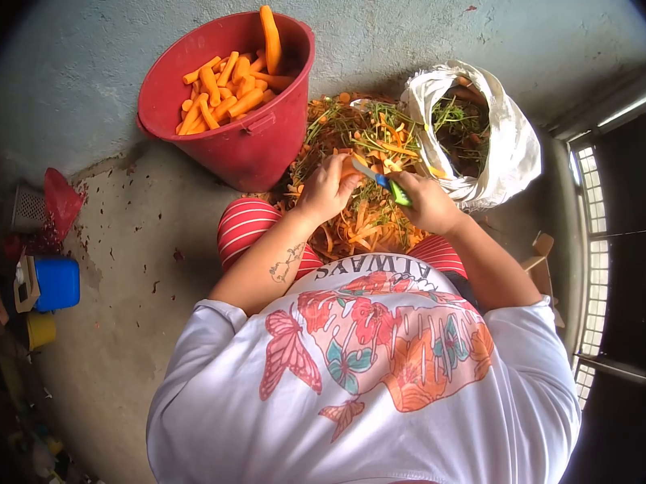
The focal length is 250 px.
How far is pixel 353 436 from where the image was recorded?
151 millimetres

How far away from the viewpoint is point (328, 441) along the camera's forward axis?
0.15m

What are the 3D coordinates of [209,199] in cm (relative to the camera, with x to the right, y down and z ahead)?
(-48.0, -17.9, 96.5)

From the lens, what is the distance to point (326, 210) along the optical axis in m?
0.41

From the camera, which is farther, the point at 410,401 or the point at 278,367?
the point at 278,367

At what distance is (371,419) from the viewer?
16.2 cm

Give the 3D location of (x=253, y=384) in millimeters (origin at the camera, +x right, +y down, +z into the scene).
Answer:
(-67, 135, 200)

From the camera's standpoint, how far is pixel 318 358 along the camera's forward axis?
222 millimetres

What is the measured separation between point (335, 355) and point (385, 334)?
0.06 m

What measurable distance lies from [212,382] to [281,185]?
2.495ft

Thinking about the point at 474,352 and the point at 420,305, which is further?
the point at 420,305

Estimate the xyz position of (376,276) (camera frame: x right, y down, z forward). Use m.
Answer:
(0.077, 0.050, 0.352)

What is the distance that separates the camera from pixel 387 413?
165mm

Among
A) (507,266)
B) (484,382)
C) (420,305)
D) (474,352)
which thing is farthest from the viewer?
(507,266)

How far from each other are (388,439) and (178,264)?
39.89 inches

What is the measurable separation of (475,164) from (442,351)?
2.082 feet

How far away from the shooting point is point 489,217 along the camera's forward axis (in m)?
0.97

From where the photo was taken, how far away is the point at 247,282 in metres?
0.36

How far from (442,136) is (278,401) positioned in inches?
30.57

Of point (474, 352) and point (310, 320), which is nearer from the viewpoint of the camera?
point (474, 352)

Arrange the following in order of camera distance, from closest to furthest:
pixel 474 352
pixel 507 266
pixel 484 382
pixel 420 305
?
pixel 484 382
pixel 474 352
pixel 420 305
pixel 507 266

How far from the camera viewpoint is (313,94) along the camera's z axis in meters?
0.93

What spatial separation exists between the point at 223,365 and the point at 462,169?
0.77m
